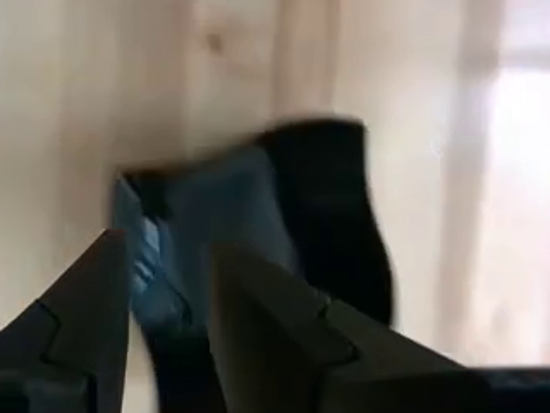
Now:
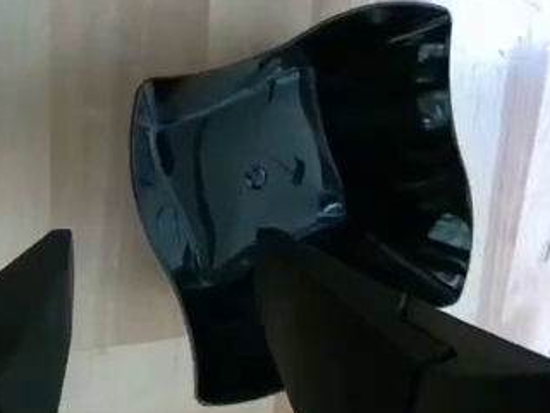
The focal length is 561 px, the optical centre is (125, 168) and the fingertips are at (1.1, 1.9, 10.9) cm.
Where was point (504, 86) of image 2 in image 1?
[444, 182]
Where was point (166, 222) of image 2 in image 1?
[146, 285]
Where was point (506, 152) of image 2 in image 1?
[452, 239]
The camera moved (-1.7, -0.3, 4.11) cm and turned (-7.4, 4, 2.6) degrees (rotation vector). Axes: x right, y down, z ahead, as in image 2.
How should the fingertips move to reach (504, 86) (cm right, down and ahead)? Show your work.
Same point in image 1: (444, 182)
Lens distortion: small
With the camera's turn undone = (444, 182) rotated by (7.4, -4, -2.6) degrees = (395, 97)
Shift in x = 395 - 504 = -109 px
Pixels from centre = 395 - 125 = 270 px
Depth = (focal length * move right - pixels from centre * move ahead) / shift = (561 * (-1.7) - 270 * 4.11) / (-109) = (-953.7 - 1109.7) / (-109) = -2063.4 / (-109) = 18.9 cm
Right of the camera = (x - centre x) * depth / focal length = (504 - 125) * 18.9 / 561 = 12.8 cm
Down from the camera = (y - centre y) * depth / focal length = (86 - 168) * 18.9 / 561 = -2.8 cm
Offset = (right, down, depth) - fingertips = (12.8, -2.8, 18.9) - (1.1, 1.9, 10.9) = (11.7, -4.7, 8.0) cm
Would closing now pinch that exact spot? no
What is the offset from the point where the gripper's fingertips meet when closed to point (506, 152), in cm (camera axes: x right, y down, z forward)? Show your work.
Same point in image 1: (452, 239)
Lens distortion: small
With the camera's turn undone = (452, 239) rotated by (7.4, -4, -2.6) degrees = (401, 152)
Shift in x = 401 - 506 = -105 px
Pixels from centre = 401 - 125 = 276 px
Depth = (focal length * move right - pixels from centre * move ahead) / shift = (561 * (-1.7) - 276 * 4.11) / (-105) = (-953.7 - 1134.36) / (-105) = -2088.06 / (-105) = 19.9 cm
Right of the camera ≈ 13.7 cm
Down from the camera ≈ -0.6 cm
Offset = (right, down, depth) - fingertips = (13.7, -0.6, 19.9) - (1.1, 1.9, 10.9) = (12.6, -2.5, 9.0) cm
Would closing now pinch that exact spot? no
